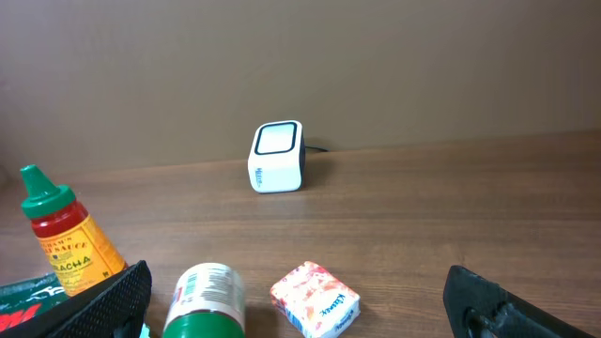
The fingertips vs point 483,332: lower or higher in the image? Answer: higher
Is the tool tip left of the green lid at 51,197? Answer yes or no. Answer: no
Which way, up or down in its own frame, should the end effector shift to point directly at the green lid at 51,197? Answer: down
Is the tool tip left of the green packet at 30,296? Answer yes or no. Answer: no
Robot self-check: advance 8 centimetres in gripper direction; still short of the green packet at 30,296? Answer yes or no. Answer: yes
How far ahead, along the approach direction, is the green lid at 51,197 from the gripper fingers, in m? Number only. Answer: 0.168
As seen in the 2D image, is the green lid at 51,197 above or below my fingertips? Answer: above
